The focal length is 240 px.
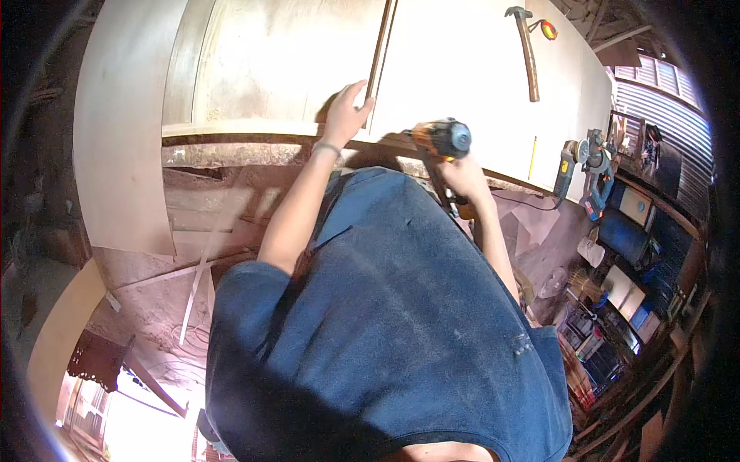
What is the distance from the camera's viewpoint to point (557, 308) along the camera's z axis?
282.8cm

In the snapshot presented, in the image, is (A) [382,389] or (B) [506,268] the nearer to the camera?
(A) [382,389]

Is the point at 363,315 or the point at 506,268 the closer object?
the point at 363,315

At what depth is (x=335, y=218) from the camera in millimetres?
389

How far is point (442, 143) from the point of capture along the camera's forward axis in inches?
12.80

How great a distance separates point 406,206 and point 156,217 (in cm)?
59.4

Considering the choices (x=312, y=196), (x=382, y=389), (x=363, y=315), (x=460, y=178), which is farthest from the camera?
(x=312, y=196)

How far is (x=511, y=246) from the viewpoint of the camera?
1862mm

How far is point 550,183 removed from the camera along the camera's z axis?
0.682m

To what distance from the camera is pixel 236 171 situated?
3.810 feet

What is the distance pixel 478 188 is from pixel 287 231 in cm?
32.4

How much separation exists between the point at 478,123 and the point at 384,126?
271 millimetres

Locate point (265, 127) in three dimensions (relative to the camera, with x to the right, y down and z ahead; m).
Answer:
(-0.221, -0.254, 0.469)

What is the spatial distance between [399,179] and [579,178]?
105.6cm

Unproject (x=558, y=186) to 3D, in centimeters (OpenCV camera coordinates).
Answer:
(78.2, -20.4, 68.2)

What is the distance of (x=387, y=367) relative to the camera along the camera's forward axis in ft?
0.565

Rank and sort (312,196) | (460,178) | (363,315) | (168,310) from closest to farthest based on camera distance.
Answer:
(363,315)
(460,178)
(312,196)
(168,310)

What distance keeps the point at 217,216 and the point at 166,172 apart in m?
0.480

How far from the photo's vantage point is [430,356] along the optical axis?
0.585 ft

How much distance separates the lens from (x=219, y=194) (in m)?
1.183

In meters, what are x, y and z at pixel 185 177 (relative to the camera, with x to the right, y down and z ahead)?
(-1.049, -0.360, 1.085)

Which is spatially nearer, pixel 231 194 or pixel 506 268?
pixel 506 268

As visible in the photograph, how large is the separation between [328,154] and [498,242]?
33.7 cm
